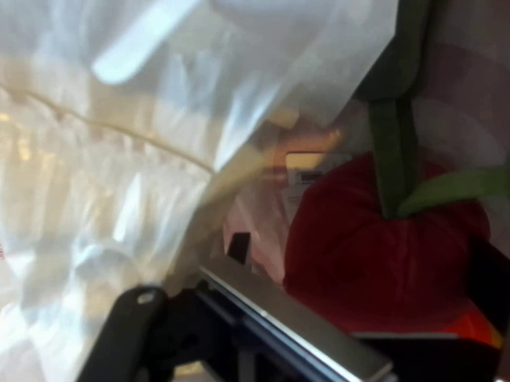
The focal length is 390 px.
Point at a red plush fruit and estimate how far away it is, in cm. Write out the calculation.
Position in the image: (387, 249)
Edges: (296, 215), (465, 291)
Apparent size = √((465 - 296)² + (291 - 215)²) = 185 px
Actual size ≈ 7.2 cm
Depth = focal length · actual size / apparent size = 390 · 7.2 / 185 = 15.2 cm
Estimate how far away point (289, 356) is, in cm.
8.2
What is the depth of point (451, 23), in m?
0.145
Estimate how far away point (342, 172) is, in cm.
16.6
